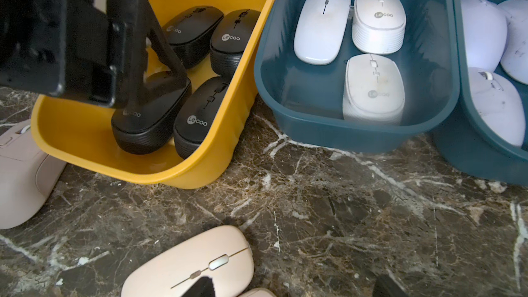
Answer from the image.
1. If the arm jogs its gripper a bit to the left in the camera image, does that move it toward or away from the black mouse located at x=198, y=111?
Toward
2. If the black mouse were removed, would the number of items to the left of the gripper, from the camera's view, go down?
Yes
